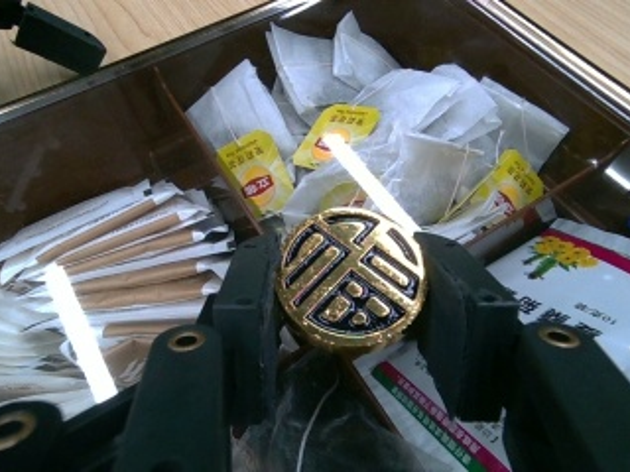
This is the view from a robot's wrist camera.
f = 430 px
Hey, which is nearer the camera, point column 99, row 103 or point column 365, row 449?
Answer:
Closer: point column 365, row 449
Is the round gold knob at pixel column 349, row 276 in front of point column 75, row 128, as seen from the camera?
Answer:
Yep
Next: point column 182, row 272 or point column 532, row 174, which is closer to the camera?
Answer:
Point column 182, row 272.
